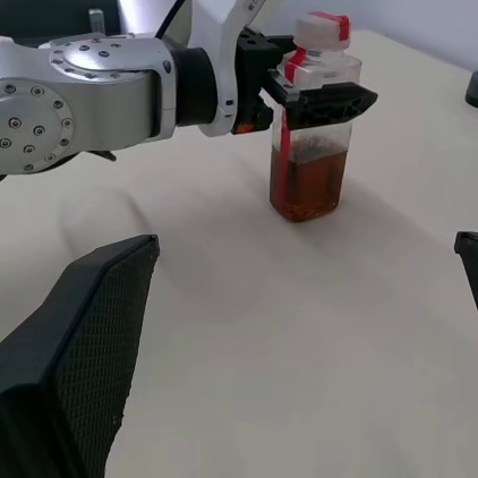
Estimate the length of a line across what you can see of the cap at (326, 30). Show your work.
Physical span ≈ 3.8 cm
Endpoints: (296, 29), (349, 32)
Span in the image = √((349 - 296)² + (32 - 29)²) = 53 px
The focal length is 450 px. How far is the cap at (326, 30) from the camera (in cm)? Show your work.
Depth = focal length · physical span / span in the image = 450 · 3.8 / 53 = 32.3 cm
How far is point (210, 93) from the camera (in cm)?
29.4
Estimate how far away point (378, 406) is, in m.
0.25
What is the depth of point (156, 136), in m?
0.29
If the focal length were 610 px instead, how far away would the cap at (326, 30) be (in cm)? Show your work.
Depth = focal length · physical span / span in the image = 610 · 3.8 / 53 = 43.7 cm
